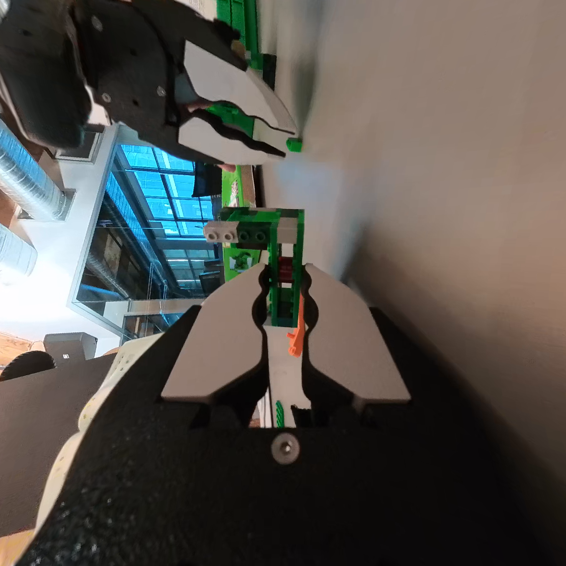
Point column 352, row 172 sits 13 cm from the camera.
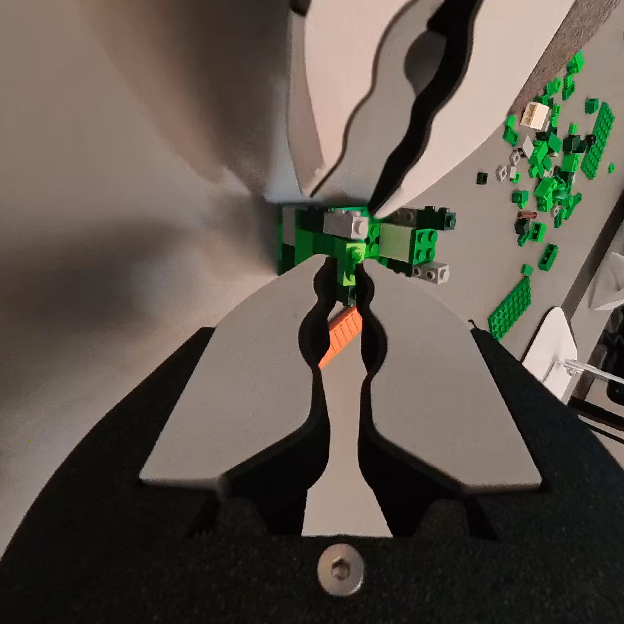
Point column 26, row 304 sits 13 cm from the camera.
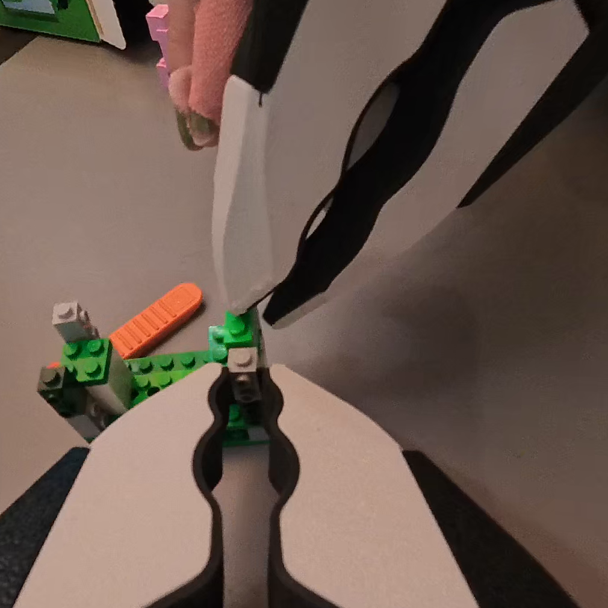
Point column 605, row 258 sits 21 cm from the camera.
